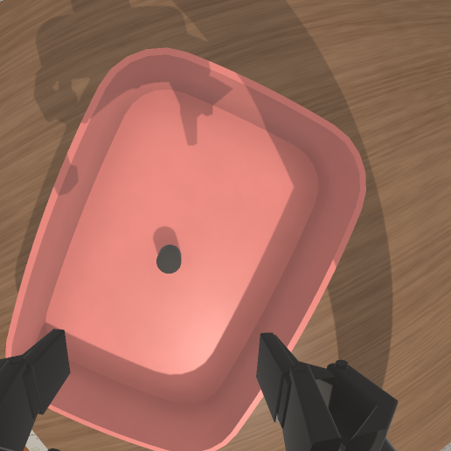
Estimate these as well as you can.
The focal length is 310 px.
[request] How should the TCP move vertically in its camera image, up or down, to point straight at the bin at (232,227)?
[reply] Up.
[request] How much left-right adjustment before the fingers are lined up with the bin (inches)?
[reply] Right: 2.2 in.
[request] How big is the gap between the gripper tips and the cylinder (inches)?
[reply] 5.7 in.
